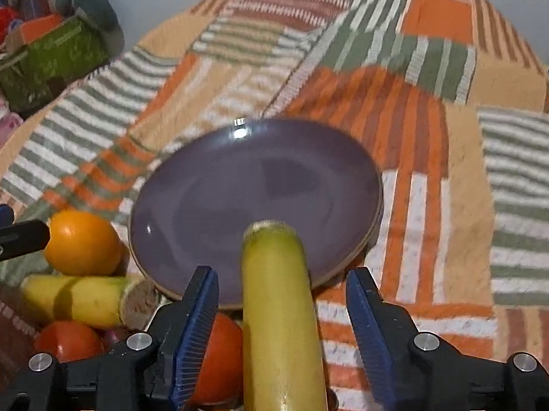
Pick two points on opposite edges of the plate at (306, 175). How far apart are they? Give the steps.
Real span ≈ 19.3 cm
Edges: (130, 242), (380, 175)
Span in pixels = √((380 - 130)² + (242 - 175)²) = 259 px
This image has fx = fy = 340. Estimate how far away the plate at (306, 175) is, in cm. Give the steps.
Distance from the camera = focal length × real span / span in pixels = 340 × 19.3 / 259 = 25.3 cm
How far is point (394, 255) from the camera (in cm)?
21.2
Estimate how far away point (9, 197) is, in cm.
32.3
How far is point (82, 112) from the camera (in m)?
0.39
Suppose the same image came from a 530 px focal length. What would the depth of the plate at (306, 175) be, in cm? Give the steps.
Distance from the camera = focal length × real span / span in pixels = 530 × 19.3 / 259 = 39.5 cm
